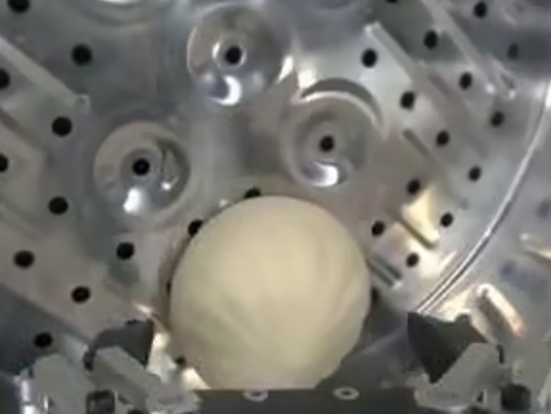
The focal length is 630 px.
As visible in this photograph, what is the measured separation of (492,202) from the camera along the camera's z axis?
0.924 feet

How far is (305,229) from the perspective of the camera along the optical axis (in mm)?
243

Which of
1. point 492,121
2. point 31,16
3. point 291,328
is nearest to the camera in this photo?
point 31,16

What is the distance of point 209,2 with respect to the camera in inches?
8.49

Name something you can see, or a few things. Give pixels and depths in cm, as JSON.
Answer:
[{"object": "baozi", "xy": [270, 292], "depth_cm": 23.7}, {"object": "perforated tray", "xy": [217, 52], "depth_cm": 22.3}]

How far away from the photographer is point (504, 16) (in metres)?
0.257

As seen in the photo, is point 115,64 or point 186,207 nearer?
point 115,64

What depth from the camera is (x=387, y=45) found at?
0.244 metres

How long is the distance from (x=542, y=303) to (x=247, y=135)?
5.69 inches

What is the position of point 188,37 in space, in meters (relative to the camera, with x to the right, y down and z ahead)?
(-0.031, -0.059, 0.217)

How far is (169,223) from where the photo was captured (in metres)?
0.239

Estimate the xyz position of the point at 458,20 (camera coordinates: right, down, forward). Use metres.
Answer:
(0.073, -0.075, 0.251)

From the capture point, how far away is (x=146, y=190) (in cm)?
23.2

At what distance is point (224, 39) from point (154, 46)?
2.6 centimetres

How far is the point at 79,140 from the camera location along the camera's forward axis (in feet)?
0.709

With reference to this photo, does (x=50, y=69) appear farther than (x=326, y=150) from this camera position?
No

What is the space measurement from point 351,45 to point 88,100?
9.9 centimetres

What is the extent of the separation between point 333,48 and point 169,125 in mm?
68
